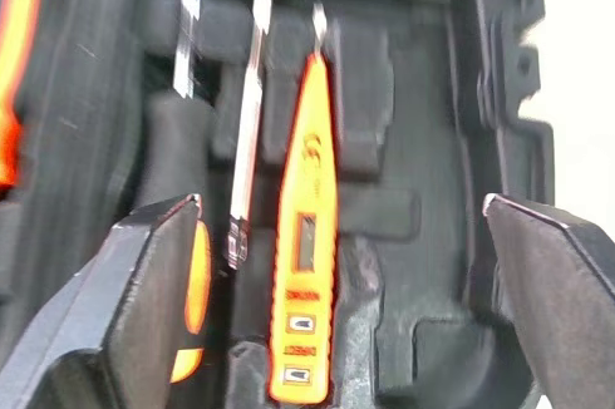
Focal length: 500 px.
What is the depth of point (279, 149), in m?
0.159
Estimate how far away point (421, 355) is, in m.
0.162
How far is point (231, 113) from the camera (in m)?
0.157
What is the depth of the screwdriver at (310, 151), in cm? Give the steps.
True size ≈ 13.2 cm
Edge pixels: (297, 403), (318, 4)
Size in pixels = √((318 − 297)² + (403 − 4)²) = 400 px
Distance from the camera = focal length × true size / size in pixels = 500 × 13.2 / 400 = 16.5 cm
